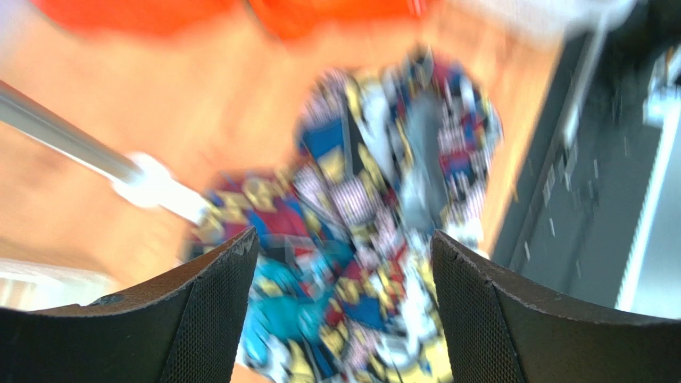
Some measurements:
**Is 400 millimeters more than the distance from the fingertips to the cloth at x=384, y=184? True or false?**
True

